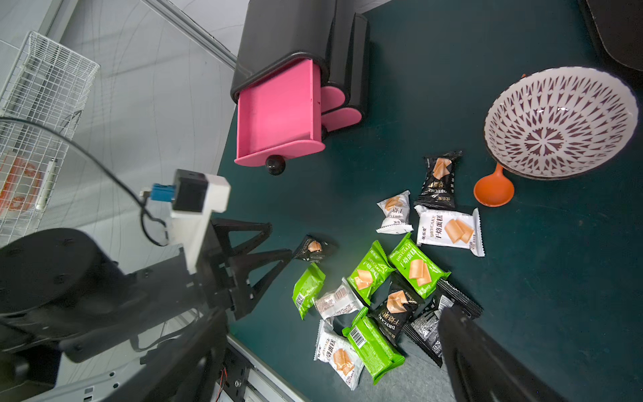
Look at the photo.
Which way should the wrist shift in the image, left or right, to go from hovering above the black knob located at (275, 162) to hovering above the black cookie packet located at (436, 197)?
right
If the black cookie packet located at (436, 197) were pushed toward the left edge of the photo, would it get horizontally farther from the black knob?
no
